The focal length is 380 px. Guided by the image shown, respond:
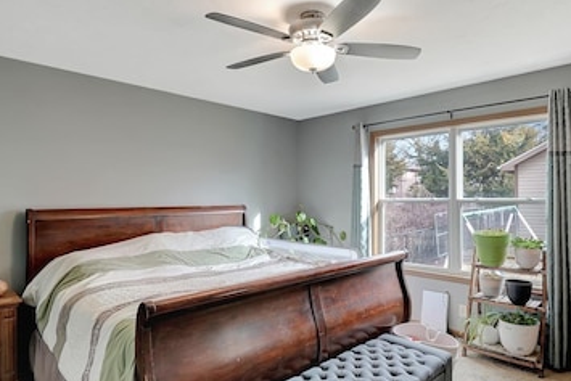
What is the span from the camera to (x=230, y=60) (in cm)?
315

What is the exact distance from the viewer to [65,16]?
2.52 m

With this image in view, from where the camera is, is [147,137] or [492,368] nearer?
[492,368]

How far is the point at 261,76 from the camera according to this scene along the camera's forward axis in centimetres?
350

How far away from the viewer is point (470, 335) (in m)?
3.21

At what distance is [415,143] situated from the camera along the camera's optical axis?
425cm

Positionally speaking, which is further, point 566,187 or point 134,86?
point 134,86

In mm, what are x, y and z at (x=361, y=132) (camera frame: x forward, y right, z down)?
(4448, 911, -665)

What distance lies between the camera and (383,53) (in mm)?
2260

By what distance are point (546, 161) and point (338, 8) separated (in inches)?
98.7

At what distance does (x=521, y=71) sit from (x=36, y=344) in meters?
4.48

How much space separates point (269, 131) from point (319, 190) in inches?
39.3

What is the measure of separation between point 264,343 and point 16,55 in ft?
9.61

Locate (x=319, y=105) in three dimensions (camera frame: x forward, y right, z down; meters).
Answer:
(4.53, 0.43, -0.98)

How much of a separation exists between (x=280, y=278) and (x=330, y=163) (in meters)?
2.99

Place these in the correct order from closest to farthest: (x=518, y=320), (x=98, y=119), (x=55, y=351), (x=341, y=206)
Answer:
(x=55, y=351), (x=518, y=320), (x=98, y=119), (x=341, y=206)

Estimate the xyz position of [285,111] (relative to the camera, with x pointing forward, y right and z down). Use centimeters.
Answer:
(490, 4, -97)

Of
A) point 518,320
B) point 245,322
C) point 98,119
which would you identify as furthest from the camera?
point 98,119

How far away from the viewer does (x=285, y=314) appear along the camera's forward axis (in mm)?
2176

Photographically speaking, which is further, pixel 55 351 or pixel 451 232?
pixel 451 232

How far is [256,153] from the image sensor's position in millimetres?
4895

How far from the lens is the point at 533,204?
329 cm

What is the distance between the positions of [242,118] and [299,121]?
37.8 inches
